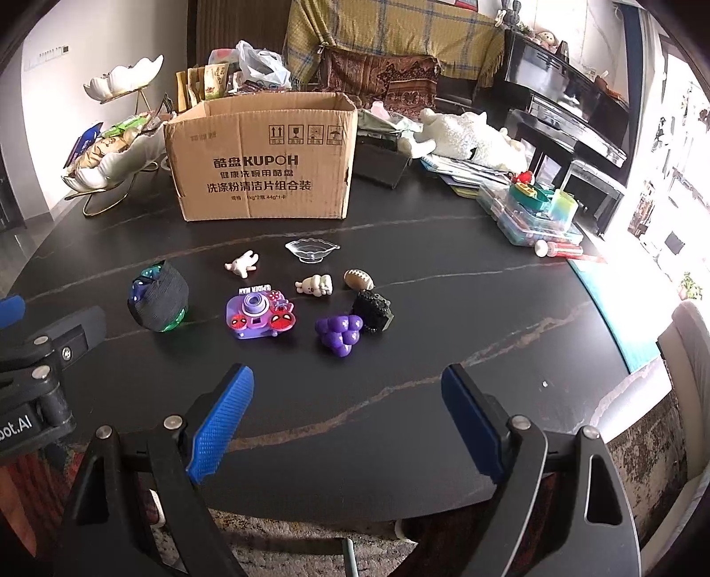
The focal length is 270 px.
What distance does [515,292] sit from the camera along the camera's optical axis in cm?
30.3

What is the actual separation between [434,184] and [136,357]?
0.538 metres

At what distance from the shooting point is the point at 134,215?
35.3 cm

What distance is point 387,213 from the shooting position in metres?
0.389

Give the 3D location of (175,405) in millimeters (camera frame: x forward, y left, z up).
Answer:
(179, 144, -98)

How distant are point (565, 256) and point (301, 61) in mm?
1575

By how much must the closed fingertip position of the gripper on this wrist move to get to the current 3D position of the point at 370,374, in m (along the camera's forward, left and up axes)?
(0.092, -0.018, -0.035)

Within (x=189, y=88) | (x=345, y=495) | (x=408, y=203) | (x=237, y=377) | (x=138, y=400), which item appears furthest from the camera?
(x=189, y=88)

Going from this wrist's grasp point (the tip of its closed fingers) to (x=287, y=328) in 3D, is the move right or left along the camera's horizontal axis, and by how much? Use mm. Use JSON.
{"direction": "left", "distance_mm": 51}

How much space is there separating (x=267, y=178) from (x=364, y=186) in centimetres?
19.2

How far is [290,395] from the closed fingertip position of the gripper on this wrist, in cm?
9.9

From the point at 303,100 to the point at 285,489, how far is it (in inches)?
18.74

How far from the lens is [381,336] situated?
0.247 metres

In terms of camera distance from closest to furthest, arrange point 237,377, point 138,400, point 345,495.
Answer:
1. point 237,377
2. point 345,495
3. point 138,400

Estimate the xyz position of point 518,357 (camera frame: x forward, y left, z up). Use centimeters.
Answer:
(23.9, -17.9, -7.1)

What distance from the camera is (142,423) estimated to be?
0.161 metres

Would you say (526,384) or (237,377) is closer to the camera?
(237,377)

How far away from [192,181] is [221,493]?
13.53 inches

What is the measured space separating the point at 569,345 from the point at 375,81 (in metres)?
1.619

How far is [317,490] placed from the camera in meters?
0.153

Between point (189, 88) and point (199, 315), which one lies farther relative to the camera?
point (189, 88)

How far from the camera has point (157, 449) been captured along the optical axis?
0.052m

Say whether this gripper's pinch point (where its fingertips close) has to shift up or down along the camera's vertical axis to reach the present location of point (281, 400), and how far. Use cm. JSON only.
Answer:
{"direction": "down", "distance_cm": 5.1}

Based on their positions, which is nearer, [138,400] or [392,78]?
[138,400]

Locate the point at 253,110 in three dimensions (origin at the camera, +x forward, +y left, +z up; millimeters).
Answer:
(345, 150, 283)

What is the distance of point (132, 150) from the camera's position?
0.308 meters

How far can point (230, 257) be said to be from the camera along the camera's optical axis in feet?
0.983
